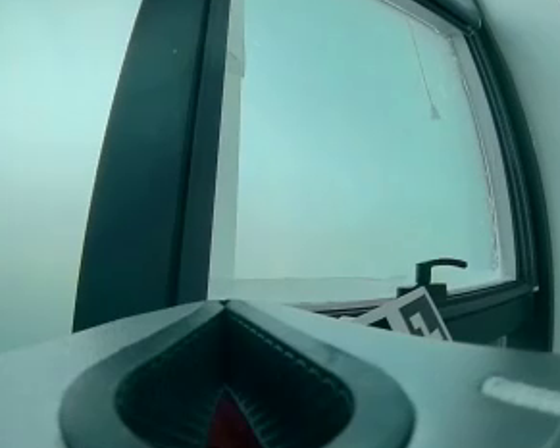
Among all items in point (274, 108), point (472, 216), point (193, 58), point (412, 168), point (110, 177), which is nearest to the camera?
point (110, 177)

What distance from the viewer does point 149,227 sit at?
240mm

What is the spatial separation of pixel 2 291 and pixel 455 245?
79.5cm

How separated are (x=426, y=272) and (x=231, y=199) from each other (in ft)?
1.197

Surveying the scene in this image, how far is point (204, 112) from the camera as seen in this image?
12.01 inches

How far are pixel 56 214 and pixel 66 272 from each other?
6.9cm

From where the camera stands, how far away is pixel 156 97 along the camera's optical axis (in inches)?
9.88

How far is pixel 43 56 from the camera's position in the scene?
26.5 cm

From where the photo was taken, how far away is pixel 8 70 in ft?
0.797

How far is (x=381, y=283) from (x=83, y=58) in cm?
58.6

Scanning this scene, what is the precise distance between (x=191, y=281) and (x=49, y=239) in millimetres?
177

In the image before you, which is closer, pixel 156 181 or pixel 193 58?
pixel 156 181

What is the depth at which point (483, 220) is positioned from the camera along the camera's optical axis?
712 mm

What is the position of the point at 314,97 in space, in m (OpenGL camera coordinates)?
(0.068, 0.223, -0.492)

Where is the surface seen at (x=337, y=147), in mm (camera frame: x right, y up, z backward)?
(103, 131, -500)

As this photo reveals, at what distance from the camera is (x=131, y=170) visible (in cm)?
23.5

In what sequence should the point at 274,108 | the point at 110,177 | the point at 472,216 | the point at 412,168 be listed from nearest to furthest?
1. the point at 110,177
2. the point at 274,108
3. the point at 412,168
4. the point at 472,216

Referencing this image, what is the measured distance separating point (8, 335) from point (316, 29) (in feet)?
2.348

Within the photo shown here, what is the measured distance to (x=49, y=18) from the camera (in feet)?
0.870

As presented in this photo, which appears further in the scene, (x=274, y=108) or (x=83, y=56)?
(x=274, y=108)

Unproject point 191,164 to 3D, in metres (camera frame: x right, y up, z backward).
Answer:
(-0.093, 0.062, -0.293)

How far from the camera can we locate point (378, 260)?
0.513 m

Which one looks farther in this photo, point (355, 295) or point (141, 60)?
point (355, 295)
